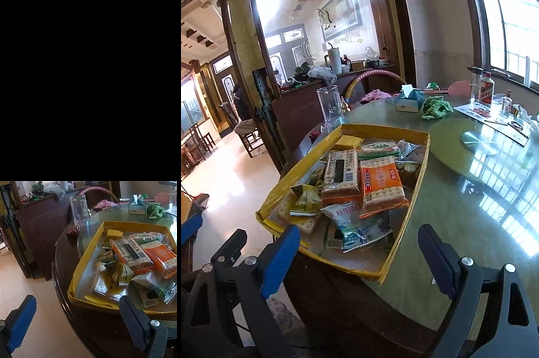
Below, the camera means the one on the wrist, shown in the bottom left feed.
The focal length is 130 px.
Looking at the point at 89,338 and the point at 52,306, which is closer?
the point at 89,338

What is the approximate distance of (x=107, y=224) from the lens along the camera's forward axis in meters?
0.434

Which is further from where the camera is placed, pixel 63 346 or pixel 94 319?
pixel 63 346

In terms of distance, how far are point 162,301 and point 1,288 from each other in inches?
70.35

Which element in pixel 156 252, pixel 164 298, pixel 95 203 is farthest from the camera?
pixel 95 203

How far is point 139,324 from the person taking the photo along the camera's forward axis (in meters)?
0.075

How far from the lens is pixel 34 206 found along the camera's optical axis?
114.4cm

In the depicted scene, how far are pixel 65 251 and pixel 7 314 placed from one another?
1.159 m

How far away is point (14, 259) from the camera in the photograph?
1.892 m

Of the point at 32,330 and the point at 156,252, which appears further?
the point at 32,330

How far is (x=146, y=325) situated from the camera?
72mm

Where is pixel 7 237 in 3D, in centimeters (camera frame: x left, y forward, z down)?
(83.6, 113.9, -33.0)

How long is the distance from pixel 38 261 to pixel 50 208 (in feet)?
1.994

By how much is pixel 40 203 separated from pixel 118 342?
1378 mm

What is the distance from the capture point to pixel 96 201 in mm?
1585

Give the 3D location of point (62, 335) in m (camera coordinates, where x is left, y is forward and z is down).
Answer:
(0.204, 0.951, 0.544)

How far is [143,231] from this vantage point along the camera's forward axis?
405mm

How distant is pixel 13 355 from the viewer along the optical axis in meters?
0.800

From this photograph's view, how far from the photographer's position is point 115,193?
180.6 cm

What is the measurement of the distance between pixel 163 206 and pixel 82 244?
0.664 m

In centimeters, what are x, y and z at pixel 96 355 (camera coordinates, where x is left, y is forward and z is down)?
(-1.8, 21.3, 16.6)

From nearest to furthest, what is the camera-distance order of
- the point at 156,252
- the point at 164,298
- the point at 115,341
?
the point at 164,298 → the point at 115,341 → the point at 156,252

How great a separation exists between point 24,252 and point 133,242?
1345 millimetres
